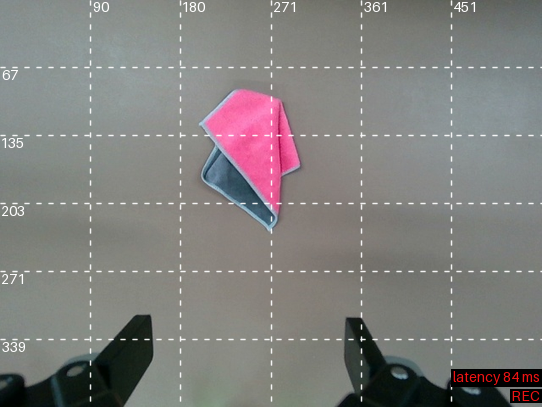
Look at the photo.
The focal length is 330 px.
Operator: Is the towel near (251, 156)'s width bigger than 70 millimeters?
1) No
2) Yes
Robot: 2
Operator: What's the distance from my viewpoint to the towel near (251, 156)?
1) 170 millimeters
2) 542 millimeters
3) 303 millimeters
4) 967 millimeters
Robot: 2
